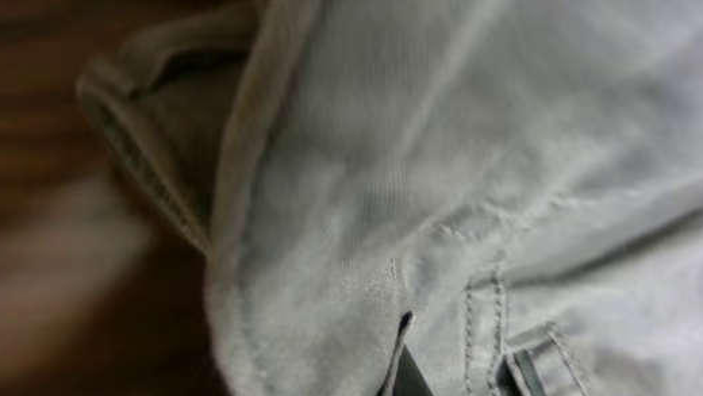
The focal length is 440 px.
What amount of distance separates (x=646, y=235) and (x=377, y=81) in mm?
145

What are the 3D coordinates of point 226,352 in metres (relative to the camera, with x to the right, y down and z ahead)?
(-0.025, 0.031, 0.090)

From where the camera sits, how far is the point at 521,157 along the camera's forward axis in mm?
141

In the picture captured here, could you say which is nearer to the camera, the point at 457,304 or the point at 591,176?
the point at 457,304

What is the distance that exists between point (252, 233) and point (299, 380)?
0.032 meters

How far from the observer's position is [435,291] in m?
0.121

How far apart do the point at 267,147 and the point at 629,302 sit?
6.40 inches

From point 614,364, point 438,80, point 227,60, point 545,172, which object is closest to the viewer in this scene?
point 227,60

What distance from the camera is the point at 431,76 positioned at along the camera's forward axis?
0.118 metres

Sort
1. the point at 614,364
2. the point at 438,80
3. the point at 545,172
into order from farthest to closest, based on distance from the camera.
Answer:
the point at 614,364, the point at 545,172, the point at 438,80

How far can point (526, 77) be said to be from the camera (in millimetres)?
145

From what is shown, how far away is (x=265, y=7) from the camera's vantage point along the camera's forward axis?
98 mm

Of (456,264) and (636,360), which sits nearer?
(456,264)

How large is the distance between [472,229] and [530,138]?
0.137ft

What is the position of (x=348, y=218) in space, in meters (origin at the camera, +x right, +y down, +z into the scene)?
(-0.001, 0.005, 0.104)

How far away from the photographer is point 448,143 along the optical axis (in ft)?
0.405

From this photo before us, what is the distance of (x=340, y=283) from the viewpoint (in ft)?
0.335

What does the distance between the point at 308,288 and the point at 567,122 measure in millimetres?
114

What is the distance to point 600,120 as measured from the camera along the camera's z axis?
164 mm

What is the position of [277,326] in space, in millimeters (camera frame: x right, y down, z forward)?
(-16, 27, 94)

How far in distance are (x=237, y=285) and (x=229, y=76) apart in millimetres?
45

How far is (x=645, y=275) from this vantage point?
18.0 centimetres
